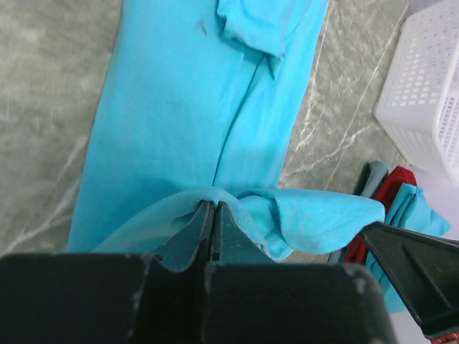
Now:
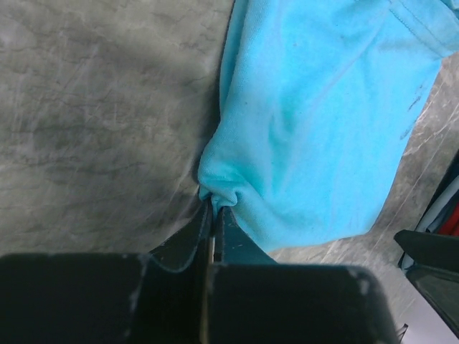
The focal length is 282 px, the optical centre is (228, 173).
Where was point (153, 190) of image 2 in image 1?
[42, 171]
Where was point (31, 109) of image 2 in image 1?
out of view
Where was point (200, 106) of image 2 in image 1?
[80, 112]
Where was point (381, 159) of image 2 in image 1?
[262, 168]
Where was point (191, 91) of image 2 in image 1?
[72, 101]
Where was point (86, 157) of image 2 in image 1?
out of view
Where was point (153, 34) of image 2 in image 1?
[38, 61]
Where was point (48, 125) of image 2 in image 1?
out of view
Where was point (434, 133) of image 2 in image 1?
[326, 155]
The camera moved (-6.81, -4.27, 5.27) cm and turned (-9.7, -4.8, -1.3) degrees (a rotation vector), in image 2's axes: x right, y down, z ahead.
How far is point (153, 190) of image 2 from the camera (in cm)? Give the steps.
Same point in image 1: (42, 171)
Lens distortion: small
With the camera's turn undone = (42, 171) rotated by (9.7, 4.8, 1.3) degrees = (72, 120)
Disparity in x = 72 − 153 = -81 px
Pixels from centre = 72 − 228 = -156 px
Depth = (focal length × move right − pixels from centre × move ahead) / disparity = (282 × (-6.81) − (-156) × 5.27) / (-81) = (-1920.42 − (-822.12)) / (-81) = -1098.3 / (-81) = 13.6 cm
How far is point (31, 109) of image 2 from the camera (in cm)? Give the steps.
Same point in image 1: out of view, so can't triangulate
Estimated depth ≈ 9.2 cm
